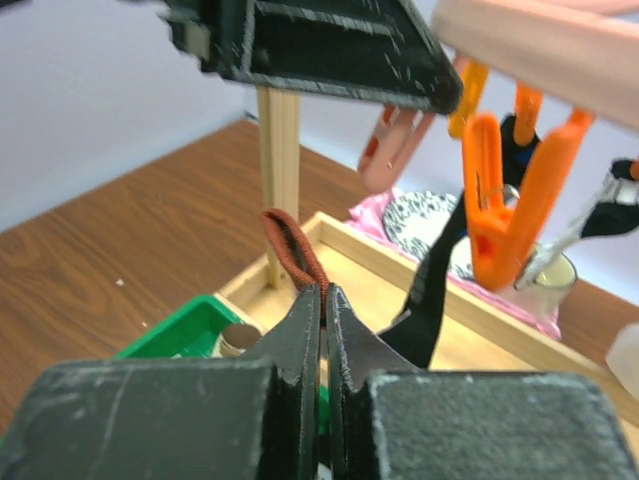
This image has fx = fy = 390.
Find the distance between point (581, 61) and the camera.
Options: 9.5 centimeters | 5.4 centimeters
9.5 centimeters
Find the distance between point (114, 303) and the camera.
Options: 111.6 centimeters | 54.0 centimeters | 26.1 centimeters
54.0 centimeters
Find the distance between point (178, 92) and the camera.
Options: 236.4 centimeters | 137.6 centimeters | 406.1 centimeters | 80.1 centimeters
80.1 centimeters
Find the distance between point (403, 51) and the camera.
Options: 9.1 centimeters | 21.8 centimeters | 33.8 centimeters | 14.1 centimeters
14.1 centimeters
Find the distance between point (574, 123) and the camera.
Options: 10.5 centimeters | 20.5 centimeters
10.5 centimeters
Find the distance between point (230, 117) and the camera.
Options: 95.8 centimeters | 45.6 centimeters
95.8 centimeters
